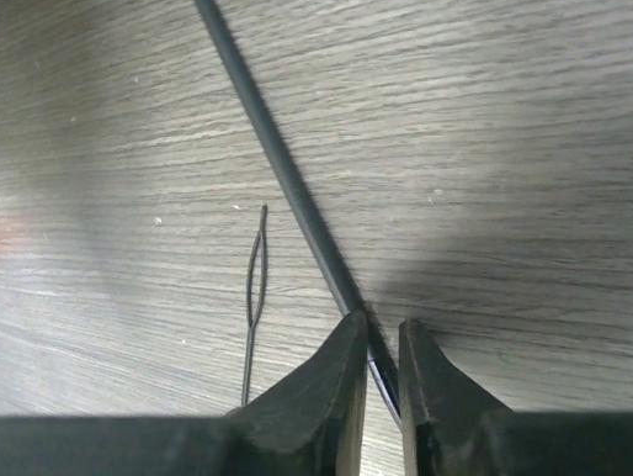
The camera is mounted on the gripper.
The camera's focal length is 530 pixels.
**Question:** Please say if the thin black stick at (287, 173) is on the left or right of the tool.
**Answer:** left

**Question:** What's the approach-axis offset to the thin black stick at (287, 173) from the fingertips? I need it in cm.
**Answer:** 3.4

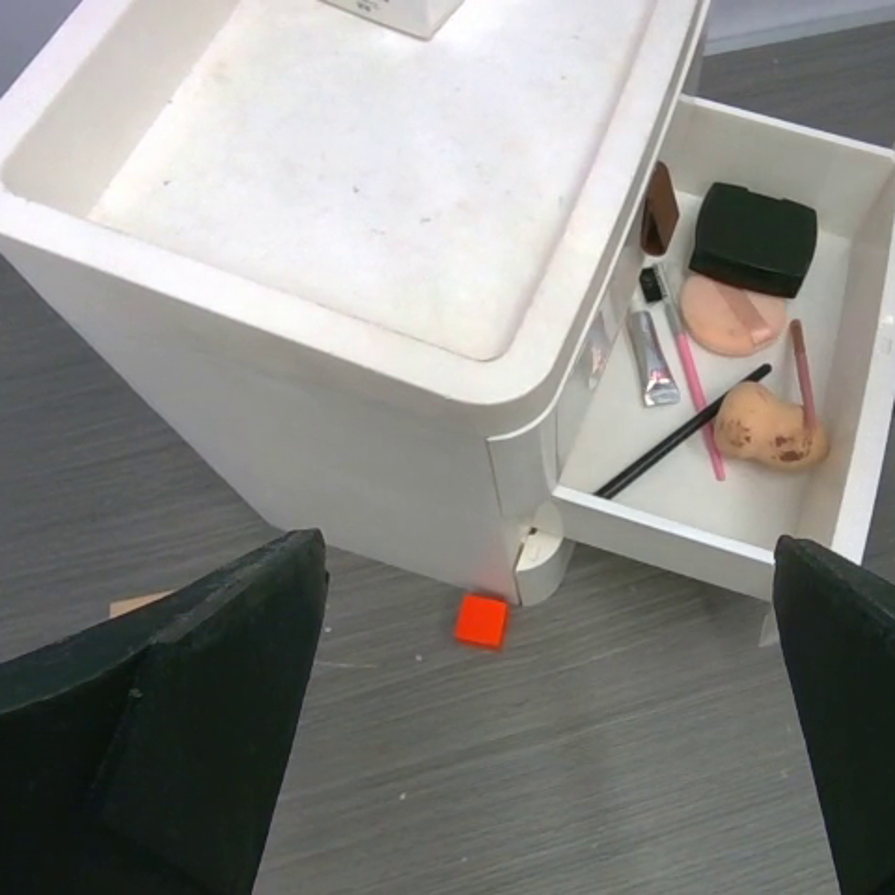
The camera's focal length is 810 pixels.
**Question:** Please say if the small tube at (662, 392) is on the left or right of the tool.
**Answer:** right

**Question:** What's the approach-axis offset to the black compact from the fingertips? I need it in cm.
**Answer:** 29.0

